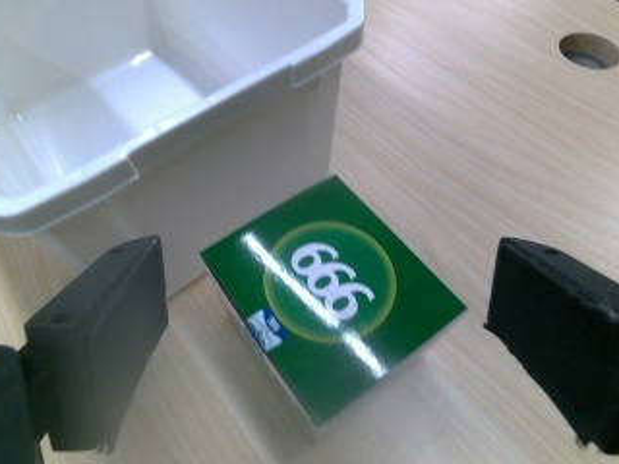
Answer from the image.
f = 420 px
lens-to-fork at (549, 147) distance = Can't see any fork.
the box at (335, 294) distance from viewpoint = 17cm.
